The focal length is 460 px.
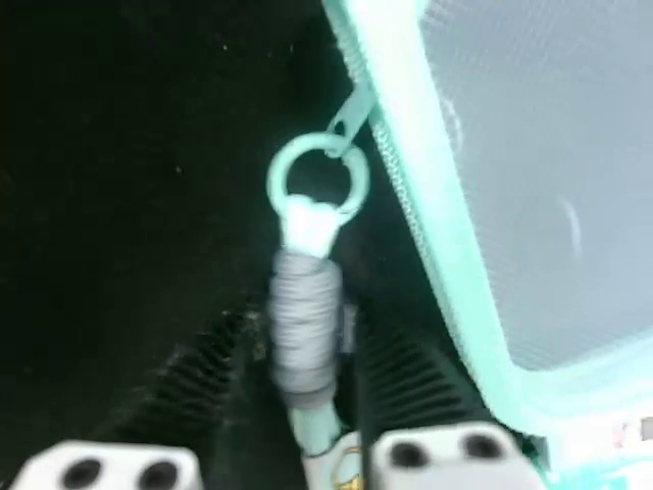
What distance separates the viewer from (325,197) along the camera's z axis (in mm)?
116

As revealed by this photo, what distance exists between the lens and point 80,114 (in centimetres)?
10.6

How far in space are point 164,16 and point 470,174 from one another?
0.262 feet

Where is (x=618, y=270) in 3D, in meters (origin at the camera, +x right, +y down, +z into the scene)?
(0.083, 0.009, 0.129)

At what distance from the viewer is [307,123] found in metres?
0.110

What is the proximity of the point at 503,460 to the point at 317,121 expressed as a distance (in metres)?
0.079

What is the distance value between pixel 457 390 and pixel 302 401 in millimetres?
45

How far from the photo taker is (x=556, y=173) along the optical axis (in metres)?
0.118

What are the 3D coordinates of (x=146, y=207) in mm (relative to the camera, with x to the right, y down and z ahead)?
(-43, -7, 114)

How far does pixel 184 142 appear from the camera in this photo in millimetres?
109

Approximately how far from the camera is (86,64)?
10.3 cm

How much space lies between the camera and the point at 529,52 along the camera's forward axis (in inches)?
4.27

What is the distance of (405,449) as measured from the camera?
0.258 feet

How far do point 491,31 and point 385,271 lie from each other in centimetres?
6.3

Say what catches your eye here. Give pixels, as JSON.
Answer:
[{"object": "ring", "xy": [317, 184]}]
